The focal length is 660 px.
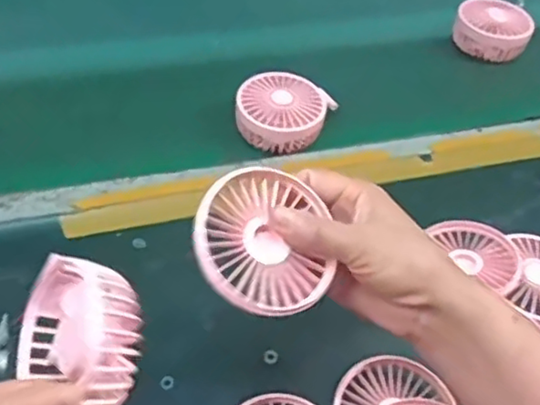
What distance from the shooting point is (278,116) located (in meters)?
0.634

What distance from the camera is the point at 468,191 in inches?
24.64

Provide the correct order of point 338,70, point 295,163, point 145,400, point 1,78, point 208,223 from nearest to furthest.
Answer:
point 208,223
point 145,400
point 295,163
point 1,78
point 338,70

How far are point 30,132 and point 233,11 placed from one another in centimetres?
30.5

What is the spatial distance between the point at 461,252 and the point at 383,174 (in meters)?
0.113

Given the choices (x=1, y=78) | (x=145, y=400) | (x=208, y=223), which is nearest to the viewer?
(x=208, y=223)

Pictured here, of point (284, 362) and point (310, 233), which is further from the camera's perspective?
point (284, 362)

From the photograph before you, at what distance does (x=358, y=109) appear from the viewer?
767 mm

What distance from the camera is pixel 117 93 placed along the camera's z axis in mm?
688

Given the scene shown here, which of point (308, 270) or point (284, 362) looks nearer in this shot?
point (308, 270)

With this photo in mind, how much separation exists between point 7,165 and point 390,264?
1.345 ft

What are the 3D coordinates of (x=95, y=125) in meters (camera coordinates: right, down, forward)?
(-0.178, -0.079, 0.663)

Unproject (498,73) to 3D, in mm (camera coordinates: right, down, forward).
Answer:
(267, -151, 779)

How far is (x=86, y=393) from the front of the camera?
1.029 feet

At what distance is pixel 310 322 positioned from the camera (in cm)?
52.4

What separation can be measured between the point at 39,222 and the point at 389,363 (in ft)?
1.018

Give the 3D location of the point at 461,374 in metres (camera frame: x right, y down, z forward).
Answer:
(0.111, 0.100, 0.386)

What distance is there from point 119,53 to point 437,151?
368 millimetres

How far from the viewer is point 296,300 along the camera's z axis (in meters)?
0.384

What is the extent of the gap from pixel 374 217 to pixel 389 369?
16.1 cm

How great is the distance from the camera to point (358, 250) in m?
0.377

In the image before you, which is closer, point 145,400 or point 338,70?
point 145,400

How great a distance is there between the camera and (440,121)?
2.545ft
